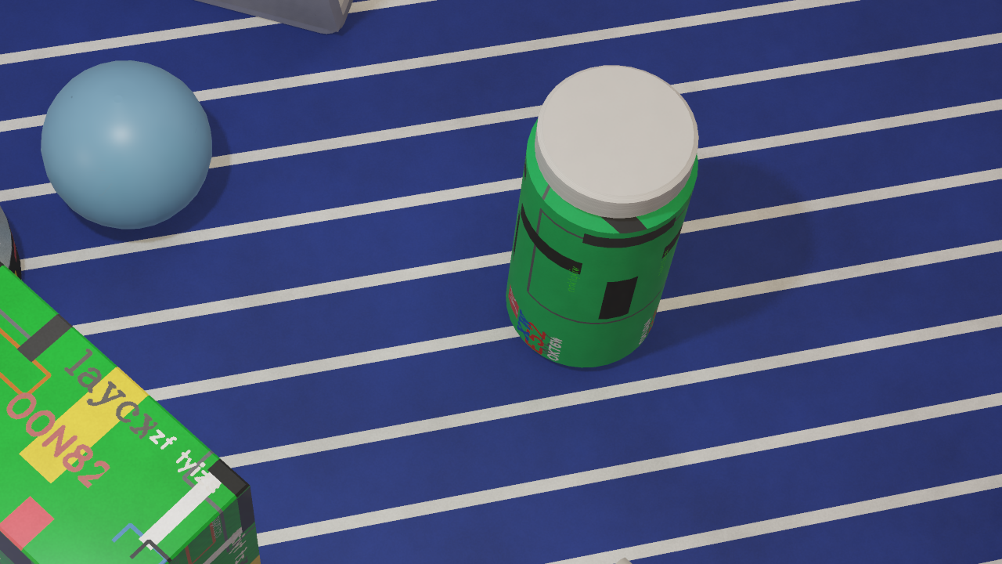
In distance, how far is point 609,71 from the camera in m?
0.731

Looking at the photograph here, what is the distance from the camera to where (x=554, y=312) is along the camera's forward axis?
788 millimetres

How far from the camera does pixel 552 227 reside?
735 millimetres

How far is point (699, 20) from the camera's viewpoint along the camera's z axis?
921mm

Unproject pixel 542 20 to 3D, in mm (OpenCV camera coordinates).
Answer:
(20, -123, 915)

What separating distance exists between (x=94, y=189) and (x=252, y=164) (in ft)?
0.298

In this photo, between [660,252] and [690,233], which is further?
[690,233]

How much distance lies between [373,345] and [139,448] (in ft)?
0.878

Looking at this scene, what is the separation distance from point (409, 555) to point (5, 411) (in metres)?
0.253

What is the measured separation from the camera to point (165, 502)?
0.561 m

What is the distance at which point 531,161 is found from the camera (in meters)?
0.732

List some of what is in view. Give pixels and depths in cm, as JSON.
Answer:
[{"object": "ball", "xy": [126, 144], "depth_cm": 79.2}]

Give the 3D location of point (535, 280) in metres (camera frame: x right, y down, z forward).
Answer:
(0.014, -0.001, 0.779)

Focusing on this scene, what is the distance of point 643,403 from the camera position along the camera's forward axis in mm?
826

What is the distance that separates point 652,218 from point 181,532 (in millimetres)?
242

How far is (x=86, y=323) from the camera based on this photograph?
2.711 ft

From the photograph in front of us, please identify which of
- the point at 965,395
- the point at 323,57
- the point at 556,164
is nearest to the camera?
the point at 556,164

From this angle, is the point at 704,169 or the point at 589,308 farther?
the point at 704,169
